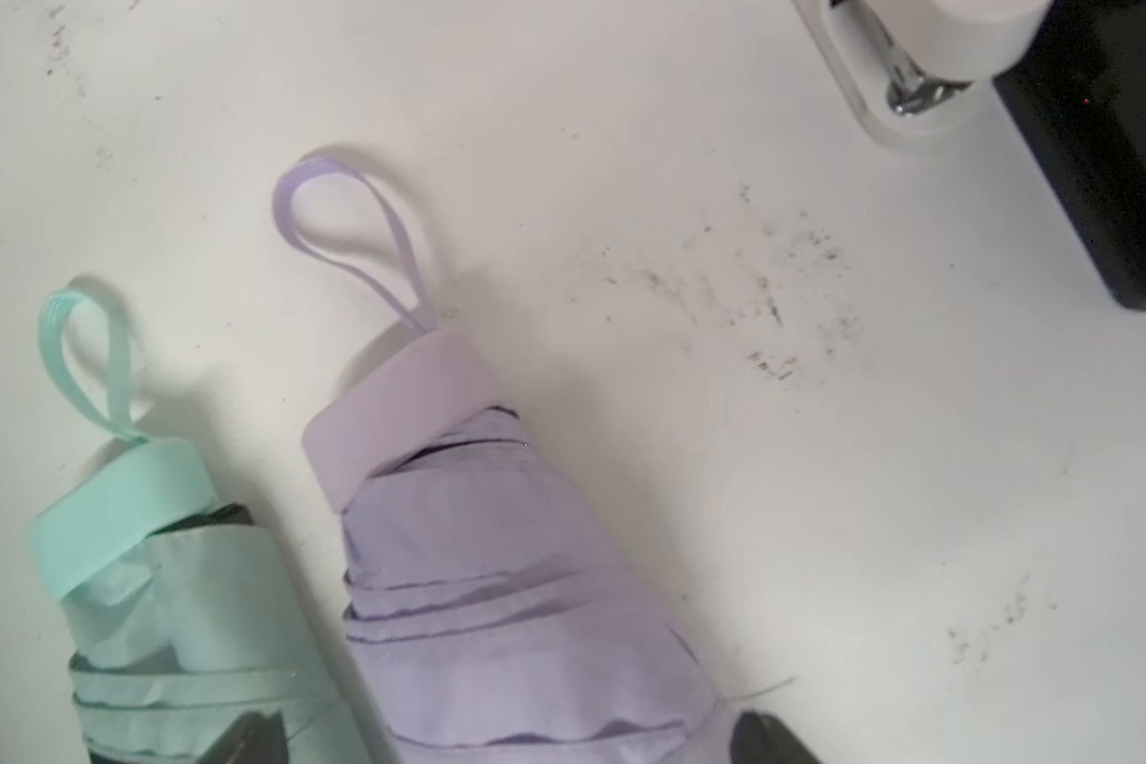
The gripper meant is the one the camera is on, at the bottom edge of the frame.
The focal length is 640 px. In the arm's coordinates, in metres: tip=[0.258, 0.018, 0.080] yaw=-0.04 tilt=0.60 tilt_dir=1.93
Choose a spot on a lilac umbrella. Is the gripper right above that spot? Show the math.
Lilac umbrella: at (555, 715)
Spot straight below the gripper: (547, 661)
Offset right in the image ≈ 0.001 m
Offset up in the image ≈ -0.011 m
Image right, in the arm's axes = (cos(yaw), sin(yaw)) = (cos(-0.04), sin(-0.04)) = (0.999, -0.040)
Image up, in the arm's axes = (-sin(yaw), cos(yaw)) = (0.040, 0.999)
Move = offset right × image right + offset up × image up = 0.001 × (0.999, -0.040) + (-0.011) × (0.040, 0.999) = (0.001, -0.011) m
New position = tip + move = (0.258, 0.018) + (0.001, -0.011) = (0.259, 0.007) m
Length of the move = √(0.001² + (-0.011)²) = 0.011 m
Lined up (within 0.02 m)? 0.011 < 0.02, so yes
